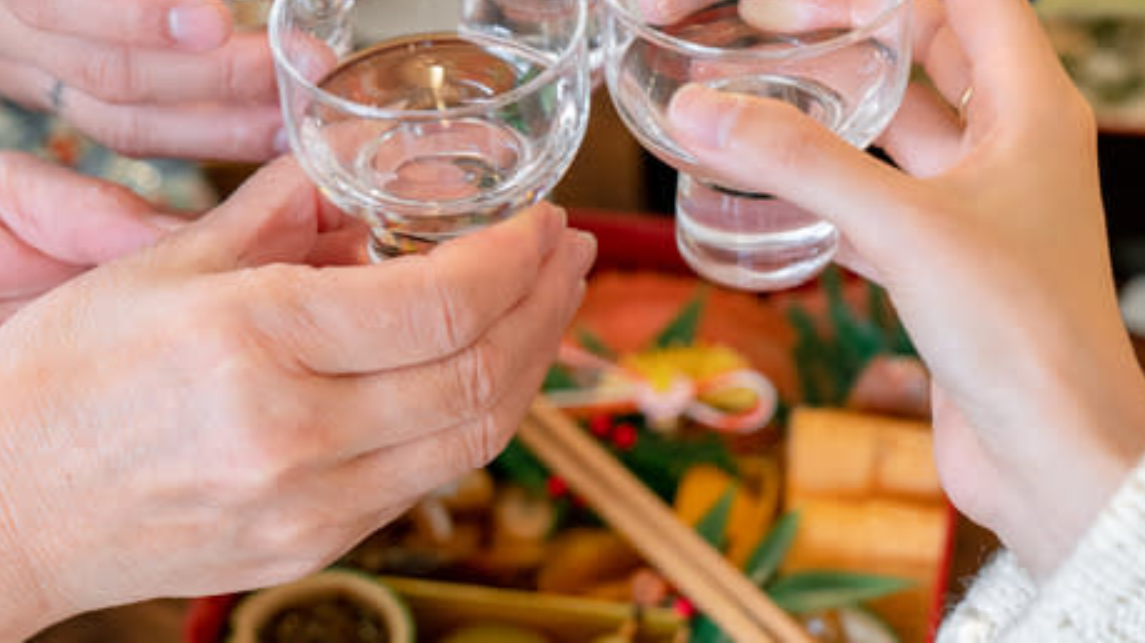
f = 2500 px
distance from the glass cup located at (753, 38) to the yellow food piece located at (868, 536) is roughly 4.8 inches
